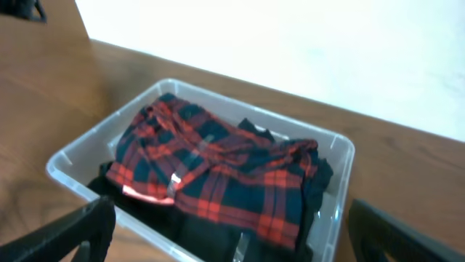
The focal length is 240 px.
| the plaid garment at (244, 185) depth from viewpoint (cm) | 31.3 |
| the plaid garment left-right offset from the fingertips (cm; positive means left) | -1.7 |
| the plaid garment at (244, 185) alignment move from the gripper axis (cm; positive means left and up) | -1.7, -12.5 |
